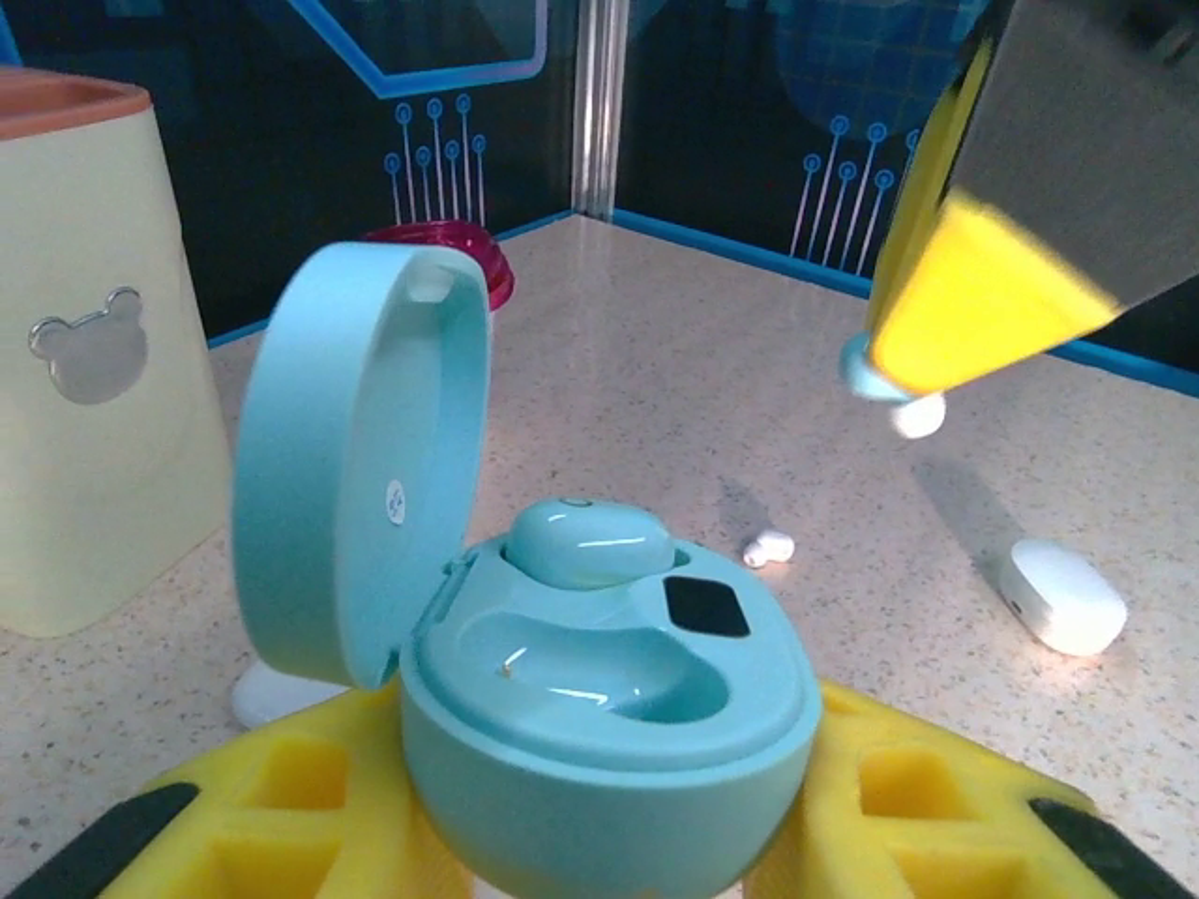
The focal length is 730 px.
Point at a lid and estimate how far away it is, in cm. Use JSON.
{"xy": [330, 469], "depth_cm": 4.8}
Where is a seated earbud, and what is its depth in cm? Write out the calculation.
Position in the image: (572, 544)
Opposite edges: (506, 545), (673, 545)
Apparent size = 673 - 506 = 167 px
Real size: about 1.9 cm
Depth = focal length * real size / apparent size = 730 * 1.9 / 167 = 8.3 cm
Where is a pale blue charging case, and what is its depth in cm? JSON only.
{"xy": [564, 748], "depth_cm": 5.3}
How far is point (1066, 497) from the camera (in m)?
0.441
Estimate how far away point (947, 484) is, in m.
0.445
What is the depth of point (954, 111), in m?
0.153
